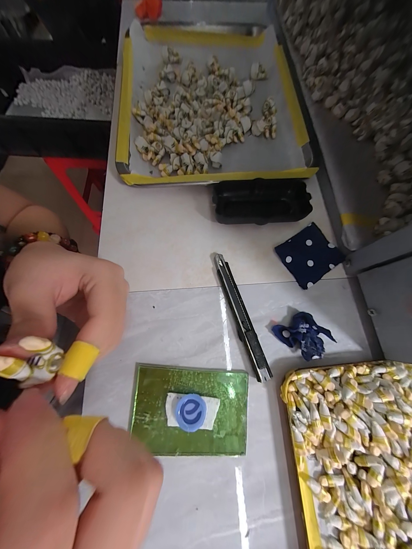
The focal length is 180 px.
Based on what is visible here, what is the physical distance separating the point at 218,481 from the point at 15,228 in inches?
14.45

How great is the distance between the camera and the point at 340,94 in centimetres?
24.8

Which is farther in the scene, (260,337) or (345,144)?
(345,144)

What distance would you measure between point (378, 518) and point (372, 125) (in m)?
0.41

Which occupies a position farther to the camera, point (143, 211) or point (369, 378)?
point (143, 211)

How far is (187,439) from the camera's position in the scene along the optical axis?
155mm

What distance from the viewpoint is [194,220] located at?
22.5 cm

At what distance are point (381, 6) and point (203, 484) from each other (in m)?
0.69

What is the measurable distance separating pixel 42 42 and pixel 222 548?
1.26 metres

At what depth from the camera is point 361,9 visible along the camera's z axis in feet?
0.96

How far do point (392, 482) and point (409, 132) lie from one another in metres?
0.35

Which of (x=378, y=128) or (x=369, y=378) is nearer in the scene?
(x=369, y=378)

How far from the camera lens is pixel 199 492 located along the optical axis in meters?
0.15

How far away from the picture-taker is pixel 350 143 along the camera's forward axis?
0.812 feet

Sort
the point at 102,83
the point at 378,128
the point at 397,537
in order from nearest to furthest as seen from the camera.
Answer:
the point at 397,537
the point at 378,128
the point at 102,83

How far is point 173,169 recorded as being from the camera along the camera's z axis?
234 mm

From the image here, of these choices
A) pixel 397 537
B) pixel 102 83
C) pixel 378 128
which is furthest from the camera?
pixel 102 83

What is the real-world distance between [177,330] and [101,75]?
3.106 ft

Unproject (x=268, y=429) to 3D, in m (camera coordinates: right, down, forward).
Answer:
(0.057, 0.142, 0.162)

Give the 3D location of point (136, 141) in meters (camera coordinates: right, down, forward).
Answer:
(-0.093, -0.177, 0.238)

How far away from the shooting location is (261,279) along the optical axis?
204mm

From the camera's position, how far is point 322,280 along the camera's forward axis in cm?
20.5

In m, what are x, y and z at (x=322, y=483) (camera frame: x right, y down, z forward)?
(0.096, 0.173, 0.147)
